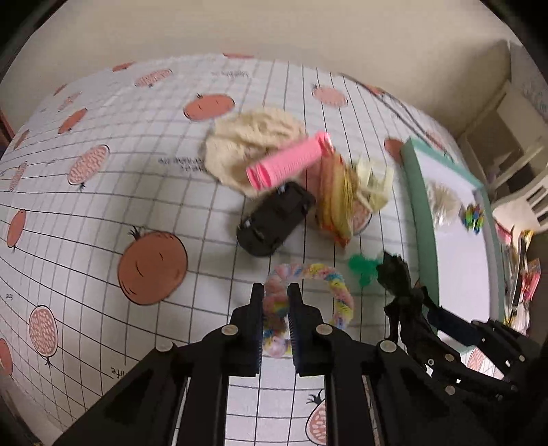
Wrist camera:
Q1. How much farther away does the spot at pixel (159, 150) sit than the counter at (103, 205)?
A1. 1.3 inches

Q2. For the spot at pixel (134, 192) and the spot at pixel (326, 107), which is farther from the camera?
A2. the spot at pixel (326, 107)

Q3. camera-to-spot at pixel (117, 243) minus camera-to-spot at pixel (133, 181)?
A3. -1.0 inches

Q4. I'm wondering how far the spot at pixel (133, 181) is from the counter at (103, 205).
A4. 1.7 inches

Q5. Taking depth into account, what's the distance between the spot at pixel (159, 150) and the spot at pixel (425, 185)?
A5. 13.0 inches

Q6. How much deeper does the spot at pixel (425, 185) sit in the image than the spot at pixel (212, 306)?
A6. 2.4 inches

